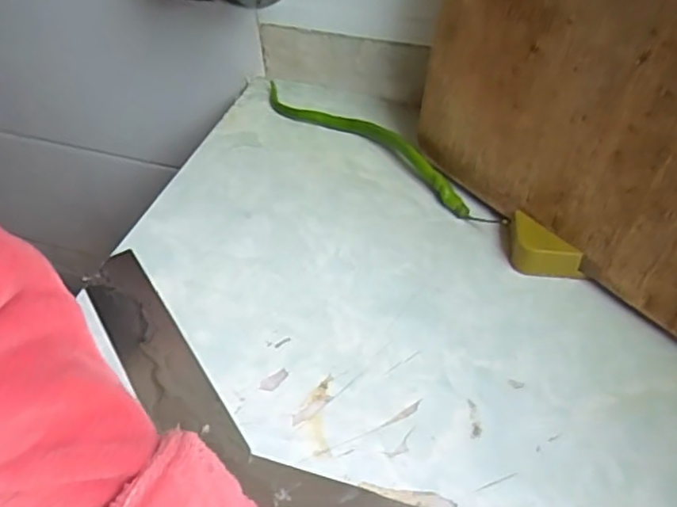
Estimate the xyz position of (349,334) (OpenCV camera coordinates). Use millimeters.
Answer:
(9, 60, 446)

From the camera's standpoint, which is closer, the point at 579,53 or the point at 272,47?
the point at 579,53

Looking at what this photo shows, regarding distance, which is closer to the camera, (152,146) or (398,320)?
(398,320)

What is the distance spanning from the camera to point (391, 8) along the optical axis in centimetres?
57.1

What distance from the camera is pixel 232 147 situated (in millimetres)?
600

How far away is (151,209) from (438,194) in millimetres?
259

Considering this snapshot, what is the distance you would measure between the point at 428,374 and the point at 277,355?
109 mm

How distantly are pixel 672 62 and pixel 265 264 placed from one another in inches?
12.48

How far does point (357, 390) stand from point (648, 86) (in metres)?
0.27

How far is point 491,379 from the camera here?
1.368 ft

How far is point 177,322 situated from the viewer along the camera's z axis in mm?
461

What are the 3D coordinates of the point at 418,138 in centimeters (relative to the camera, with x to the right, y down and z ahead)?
(7.6, -11.0, 57.0)

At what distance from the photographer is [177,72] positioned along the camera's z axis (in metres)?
0.74

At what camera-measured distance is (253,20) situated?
621 mm

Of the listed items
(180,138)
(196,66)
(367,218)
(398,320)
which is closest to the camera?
(398,320)

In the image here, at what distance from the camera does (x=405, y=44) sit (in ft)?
1.92

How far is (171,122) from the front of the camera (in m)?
0.80

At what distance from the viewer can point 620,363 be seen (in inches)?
16.54

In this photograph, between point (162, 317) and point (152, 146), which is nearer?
point (162, 317)

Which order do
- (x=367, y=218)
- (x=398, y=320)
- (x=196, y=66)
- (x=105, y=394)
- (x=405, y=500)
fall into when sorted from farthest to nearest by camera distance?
(x=196, y=66)
(x=367, y=218)
(x=398, y=320)
(x=405, y=500)
(x=105, y=394)

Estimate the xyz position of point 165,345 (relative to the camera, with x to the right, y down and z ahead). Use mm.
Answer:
(-129, 69, 446)

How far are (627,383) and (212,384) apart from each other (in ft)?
0.94

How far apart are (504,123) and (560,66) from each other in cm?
7.2
